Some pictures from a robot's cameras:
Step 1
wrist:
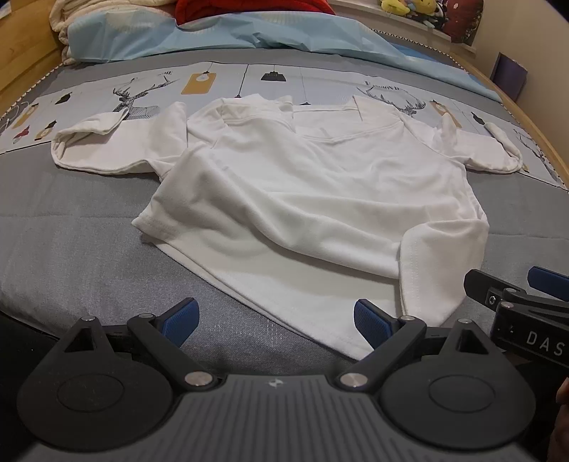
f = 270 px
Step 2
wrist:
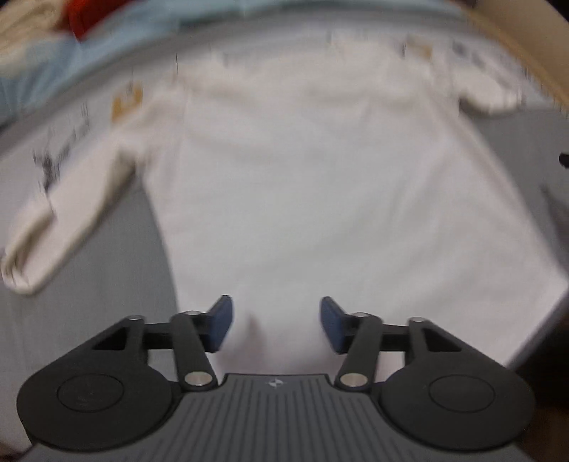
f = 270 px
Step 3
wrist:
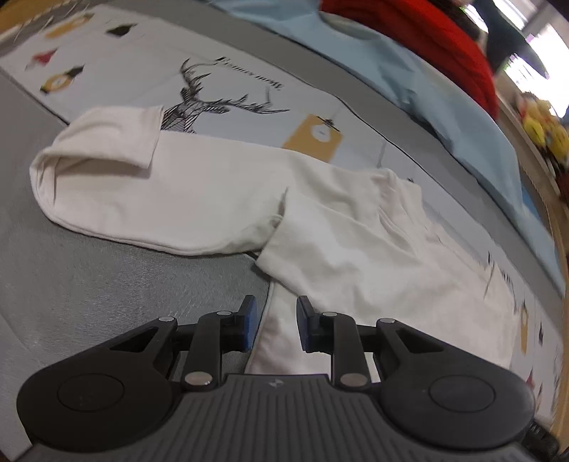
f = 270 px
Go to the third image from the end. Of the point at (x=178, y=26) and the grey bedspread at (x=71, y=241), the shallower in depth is the grey bedspread at (x=71, y=241).
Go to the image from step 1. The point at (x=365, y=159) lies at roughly 37.4cm from the camera.
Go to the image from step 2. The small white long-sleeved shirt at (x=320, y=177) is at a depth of 26.4cm.
